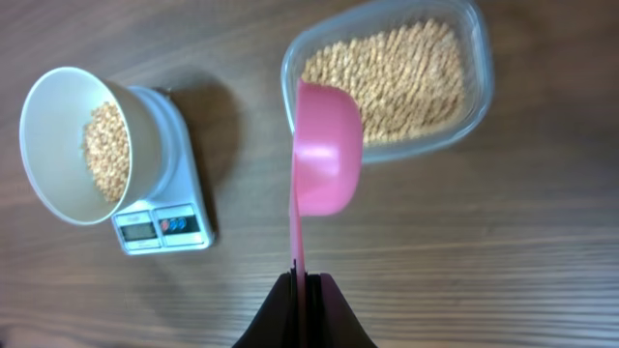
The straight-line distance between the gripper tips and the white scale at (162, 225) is 37.2 centimeters.
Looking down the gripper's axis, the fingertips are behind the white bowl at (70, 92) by 28.7 centimeters.
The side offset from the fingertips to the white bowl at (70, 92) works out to 27.2 centimeters left.
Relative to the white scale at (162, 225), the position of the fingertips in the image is lower.
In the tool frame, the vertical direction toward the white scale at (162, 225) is down.
